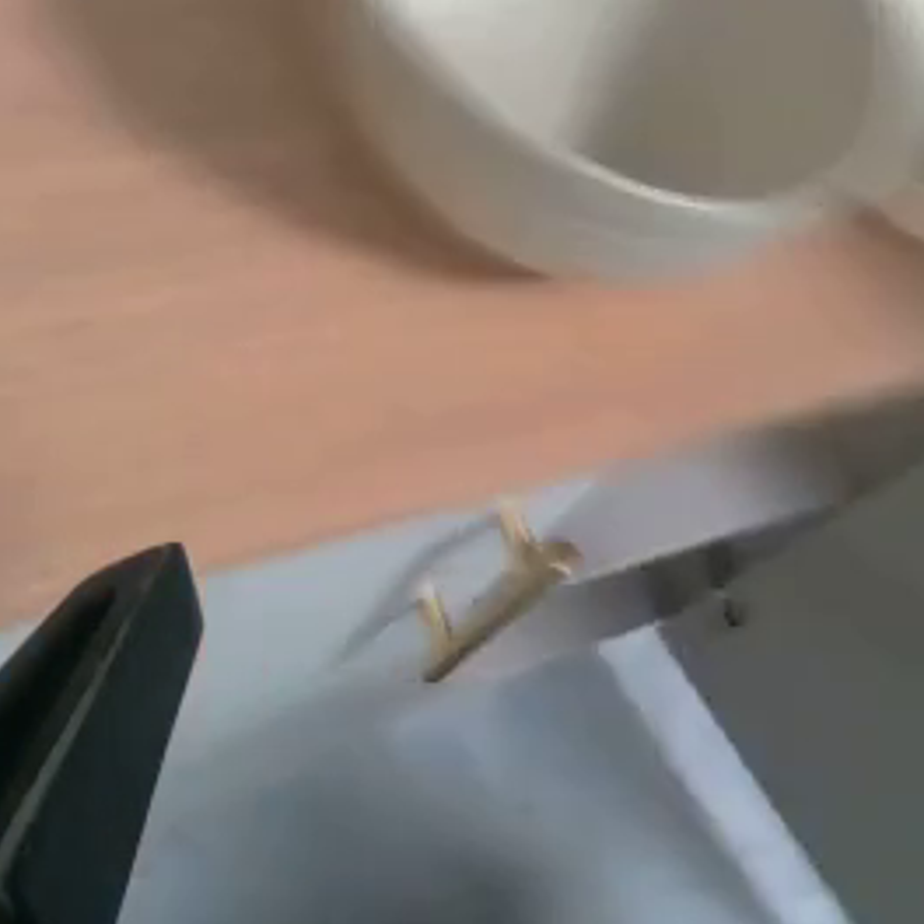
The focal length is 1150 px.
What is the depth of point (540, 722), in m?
1.099
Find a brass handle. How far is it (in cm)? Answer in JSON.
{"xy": [547, 561], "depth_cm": 37.7}
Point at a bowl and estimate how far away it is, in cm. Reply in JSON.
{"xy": [624, 124], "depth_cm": 32.3}
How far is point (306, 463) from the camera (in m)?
0.243
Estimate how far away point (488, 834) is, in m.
1.052
